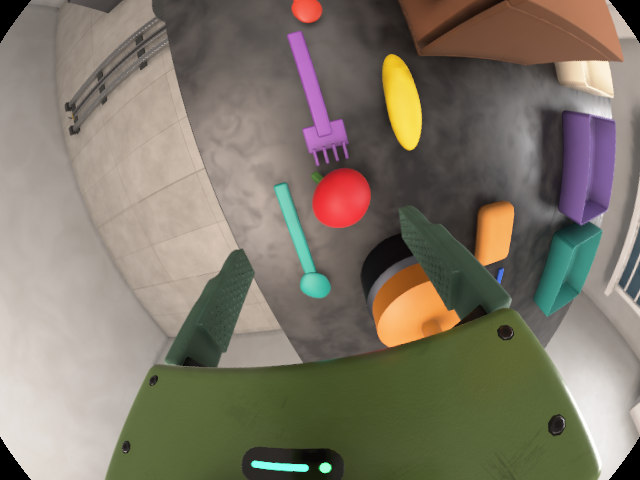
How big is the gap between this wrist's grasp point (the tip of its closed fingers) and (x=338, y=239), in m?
0.125

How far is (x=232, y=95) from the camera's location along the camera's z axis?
0.191 meters

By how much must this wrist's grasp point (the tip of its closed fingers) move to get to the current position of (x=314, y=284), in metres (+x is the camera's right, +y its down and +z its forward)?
(-0.008, 0.055, 0.140)

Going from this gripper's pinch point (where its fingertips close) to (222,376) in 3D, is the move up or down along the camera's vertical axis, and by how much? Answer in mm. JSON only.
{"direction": "down", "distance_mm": 32}

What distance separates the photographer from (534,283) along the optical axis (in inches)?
12.49

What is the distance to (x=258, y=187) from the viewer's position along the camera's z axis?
0.785 feet

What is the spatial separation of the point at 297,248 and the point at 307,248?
0.012 meters

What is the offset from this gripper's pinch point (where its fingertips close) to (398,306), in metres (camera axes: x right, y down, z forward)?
(0.072, 0.060, 0.050)

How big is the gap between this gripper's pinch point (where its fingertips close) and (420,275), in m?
0.112

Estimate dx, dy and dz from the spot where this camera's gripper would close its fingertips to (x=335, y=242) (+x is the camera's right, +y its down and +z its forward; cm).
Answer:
(1.7, 0.1, 12.5)

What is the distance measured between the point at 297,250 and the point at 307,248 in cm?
1.2

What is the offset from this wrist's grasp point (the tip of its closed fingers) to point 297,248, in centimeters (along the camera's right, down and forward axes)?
(-2.8, 0.8, 12.2)

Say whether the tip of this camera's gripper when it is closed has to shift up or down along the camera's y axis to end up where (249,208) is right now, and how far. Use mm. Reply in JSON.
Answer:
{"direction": "up", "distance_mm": 38}

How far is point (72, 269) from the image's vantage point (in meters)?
0.939

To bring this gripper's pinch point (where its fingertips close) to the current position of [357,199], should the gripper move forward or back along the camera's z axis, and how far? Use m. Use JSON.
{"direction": "forward", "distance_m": 0.050}

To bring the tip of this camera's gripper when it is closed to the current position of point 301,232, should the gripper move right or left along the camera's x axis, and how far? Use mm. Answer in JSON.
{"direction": "left", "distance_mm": 22}

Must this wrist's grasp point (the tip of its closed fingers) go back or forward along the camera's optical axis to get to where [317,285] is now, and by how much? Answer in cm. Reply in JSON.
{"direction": "forward", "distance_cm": 14.1}

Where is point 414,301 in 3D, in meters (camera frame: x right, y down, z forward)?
(0.087, 0.056, 0.190)

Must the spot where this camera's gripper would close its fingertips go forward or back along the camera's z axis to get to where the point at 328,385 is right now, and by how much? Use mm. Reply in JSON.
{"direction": "back", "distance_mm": 107}

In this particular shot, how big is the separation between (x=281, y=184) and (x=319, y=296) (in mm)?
154
